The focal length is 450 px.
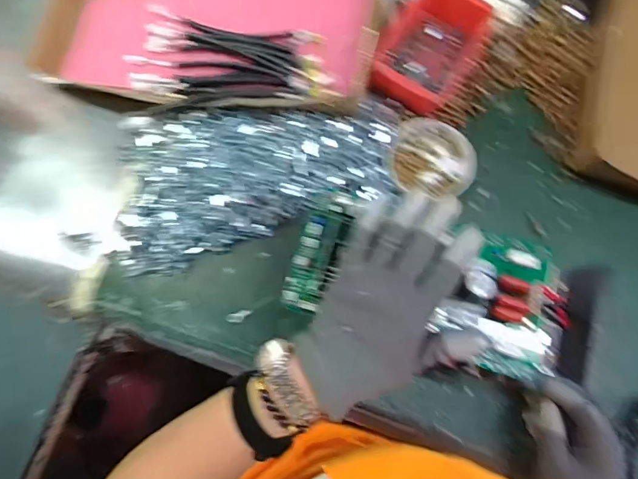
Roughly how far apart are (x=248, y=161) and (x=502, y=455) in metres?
0.422

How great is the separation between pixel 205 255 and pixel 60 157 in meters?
0.279

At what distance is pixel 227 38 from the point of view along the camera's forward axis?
571mm

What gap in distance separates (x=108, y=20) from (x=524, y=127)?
21.58 inches

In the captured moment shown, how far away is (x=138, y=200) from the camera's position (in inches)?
20.60

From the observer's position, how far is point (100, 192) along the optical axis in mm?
633

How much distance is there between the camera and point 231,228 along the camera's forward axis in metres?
0.521

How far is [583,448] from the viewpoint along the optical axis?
435 millimetres

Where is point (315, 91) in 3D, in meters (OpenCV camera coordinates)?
(-0.005, -0.173, 0.522)

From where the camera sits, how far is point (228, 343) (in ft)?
1.716

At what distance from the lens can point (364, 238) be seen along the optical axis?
35.6 centimetres

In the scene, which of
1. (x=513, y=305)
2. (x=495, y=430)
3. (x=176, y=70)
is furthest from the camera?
(x=176, y=70)

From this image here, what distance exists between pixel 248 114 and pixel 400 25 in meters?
0.230

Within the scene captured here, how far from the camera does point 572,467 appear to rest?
1.425 ft

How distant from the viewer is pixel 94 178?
0.625m

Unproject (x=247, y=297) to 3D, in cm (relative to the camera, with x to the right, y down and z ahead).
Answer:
(-8.6, 6.9, 53.0)

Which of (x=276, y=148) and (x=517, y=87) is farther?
(x=517, y=87)

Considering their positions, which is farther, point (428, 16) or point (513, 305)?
point (428, 16)

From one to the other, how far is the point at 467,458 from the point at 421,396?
0.255 feet

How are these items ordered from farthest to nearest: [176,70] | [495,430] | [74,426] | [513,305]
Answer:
[74,426] > [176,70] > [495,430] > [513,305]

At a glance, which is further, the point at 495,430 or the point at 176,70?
the point at 176,70

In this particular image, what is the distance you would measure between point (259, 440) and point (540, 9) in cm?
60.4

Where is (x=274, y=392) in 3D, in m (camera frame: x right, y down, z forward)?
(-0.035, 0.117, 0.347)
